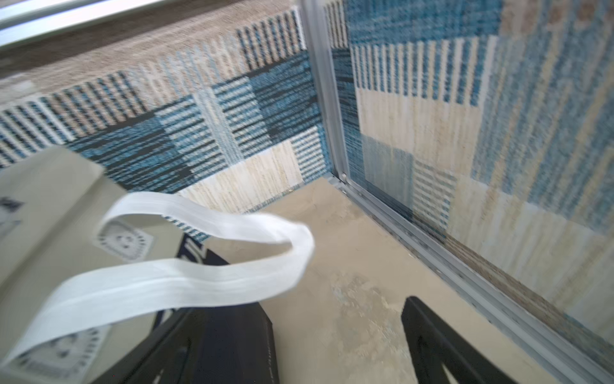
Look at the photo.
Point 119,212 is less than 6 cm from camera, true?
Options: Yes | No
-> No
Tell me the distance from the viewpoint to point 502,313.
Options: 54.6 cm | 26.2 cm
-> 26.2 cm
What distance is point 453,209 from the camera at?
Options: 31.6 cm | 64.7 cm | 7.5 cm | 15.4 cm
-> 31.6 cm
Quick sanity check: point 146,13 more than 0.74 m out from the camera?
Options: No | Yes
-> No
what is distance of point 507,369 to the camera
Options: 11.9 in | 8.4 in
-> 8.4 in
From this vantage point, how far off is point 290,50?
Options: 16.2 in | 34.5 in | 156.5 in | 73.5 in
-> 16.2 in
